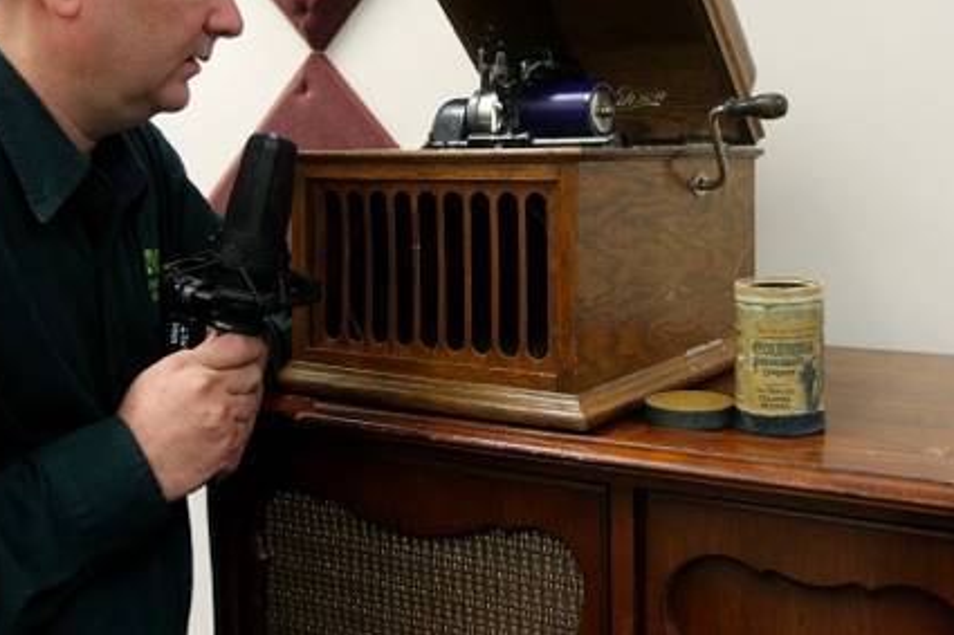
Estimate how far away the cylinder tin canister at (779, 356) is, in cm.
80.1
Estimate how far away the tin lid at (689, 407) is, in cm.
84.2
